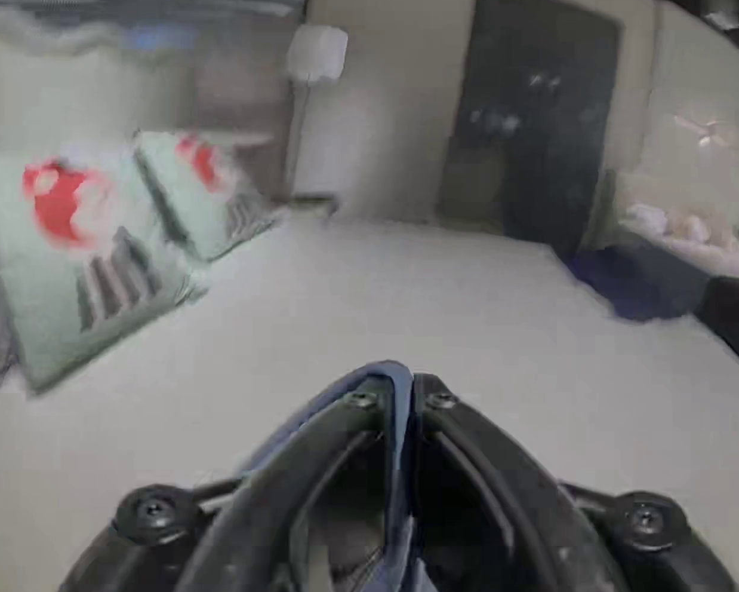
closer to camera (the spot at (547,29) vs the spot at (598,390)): The spot at (598,390).
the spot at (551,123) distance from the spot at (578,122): 0.28 m.
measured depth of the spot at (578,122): 2.28 m.
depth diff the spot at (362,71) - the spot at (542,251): 1.11 m.
